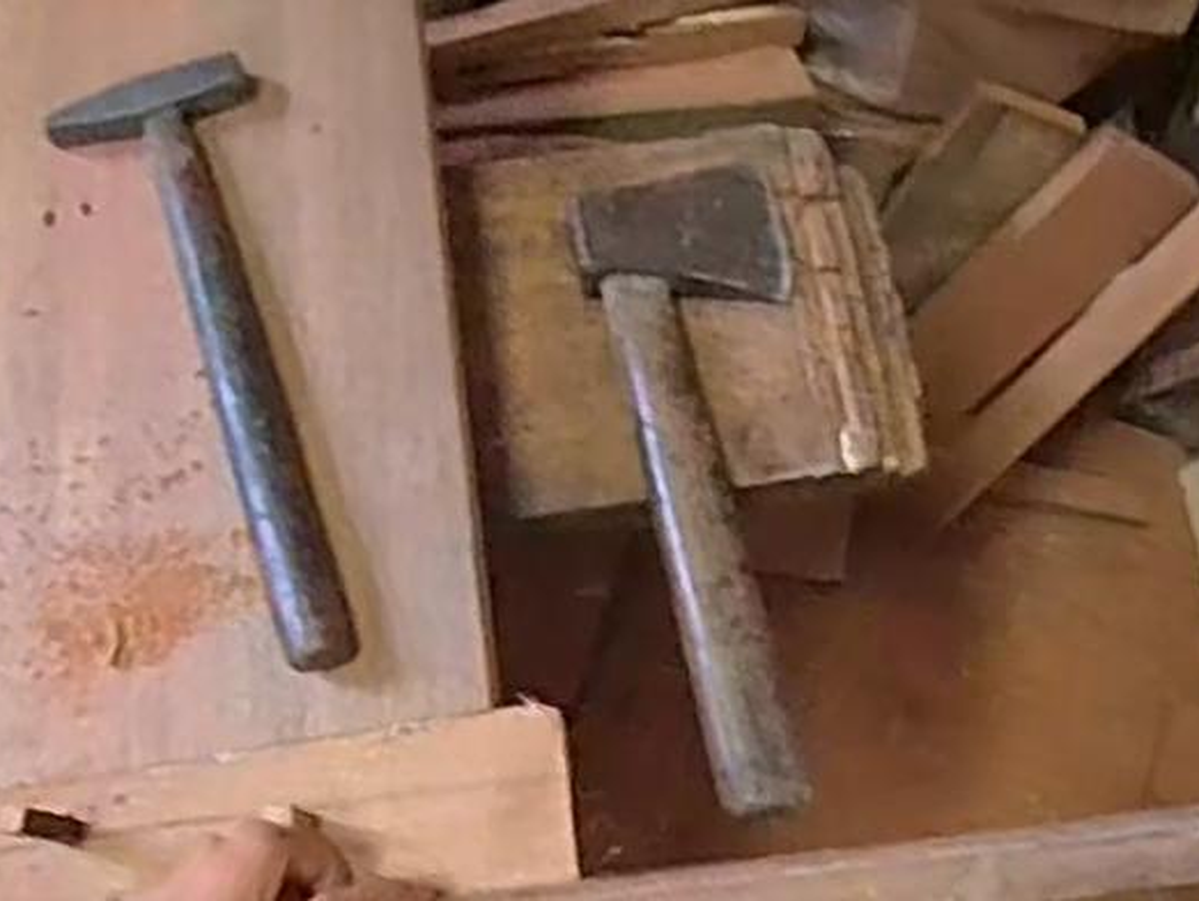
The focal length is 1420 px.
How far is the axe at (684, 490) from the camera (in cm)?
65.7
